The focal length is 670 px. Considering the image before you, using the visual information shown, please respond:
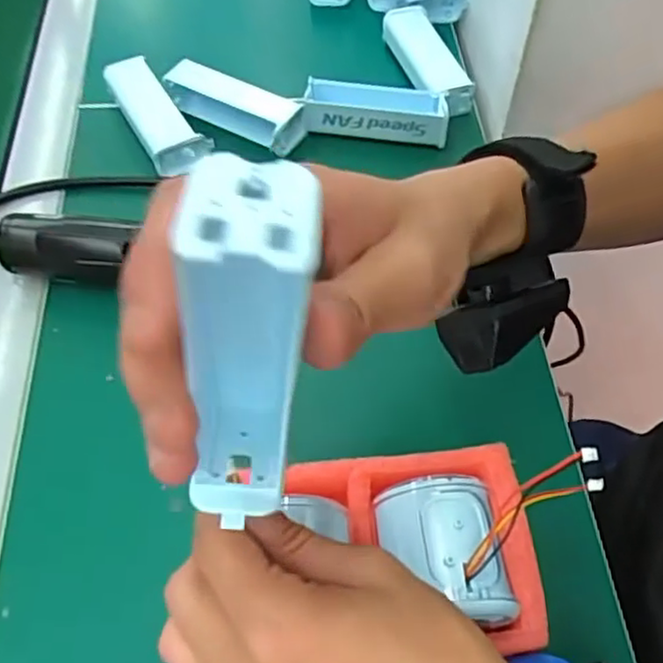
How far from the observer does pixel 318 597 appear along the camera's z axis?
18.9 centimetres

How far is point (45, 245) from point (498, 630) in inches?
12.54

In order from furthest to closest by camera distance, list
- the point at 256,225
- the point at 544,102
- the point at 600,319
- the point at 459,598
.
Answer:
1. the point at 600,319
2. the point at 544,102
3. the point at 459,598
4. the point at 256,225

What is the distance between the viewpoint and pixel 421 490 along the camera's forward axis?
0.906ft

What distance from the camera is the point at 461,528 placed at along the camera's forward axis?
268 mm

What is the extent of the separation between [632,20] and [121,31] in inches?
23.25

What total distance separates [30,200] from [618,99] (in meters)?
0.42

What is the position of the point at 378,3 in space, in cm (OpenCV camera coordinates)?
(4.1, -28.3, 59.2)

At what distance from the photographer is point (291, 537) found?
21.8cm

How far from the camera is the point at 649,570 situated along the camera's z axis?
0.37 meters

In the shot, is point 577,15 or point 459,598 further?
point 577,15

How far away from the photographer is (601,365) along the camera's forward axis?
0.76 metres

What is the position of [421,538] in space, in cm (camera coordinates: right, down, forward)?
(3.7, 8.4, 26.6)

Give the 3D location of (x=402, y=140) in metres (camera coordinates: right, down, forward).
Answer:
(0.052, -0.138, 0.489)

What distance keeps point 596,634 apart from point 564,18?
0.37m

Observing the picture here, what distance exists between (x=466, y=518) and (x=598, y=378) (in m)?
0.55

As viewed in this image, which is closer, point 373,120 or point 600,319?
point 373,120

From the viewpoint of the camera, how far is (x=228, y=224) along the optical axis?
130 millimetres

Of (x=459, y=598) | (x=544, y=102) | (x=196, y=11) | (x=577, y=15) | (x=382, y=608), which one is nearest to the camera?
(x=382, y=608)

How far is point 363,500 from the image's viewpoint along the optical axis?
29.7 centimetres

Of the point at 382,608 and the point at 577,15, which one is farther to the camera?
the point at 577,15

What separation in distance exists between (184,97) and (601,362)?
0.53 meters

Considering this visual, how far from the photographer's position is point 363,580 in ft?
0.66
